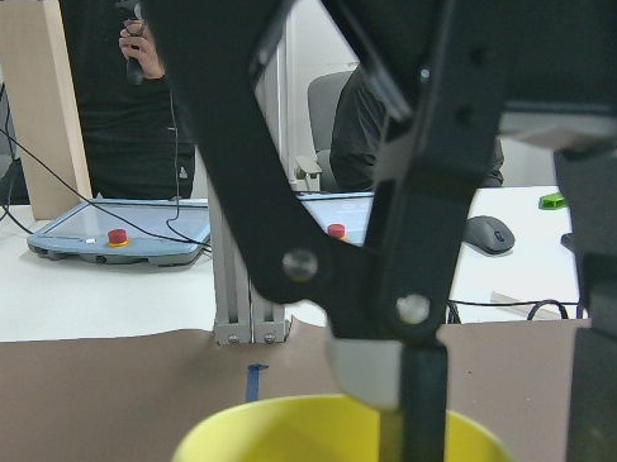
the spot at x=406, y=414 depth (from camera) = 103 mm.
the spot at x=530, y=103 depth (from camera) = 109 mm.
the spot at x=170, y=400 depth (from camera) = 476 mm.
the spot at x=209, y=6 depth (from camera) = 104 mm.
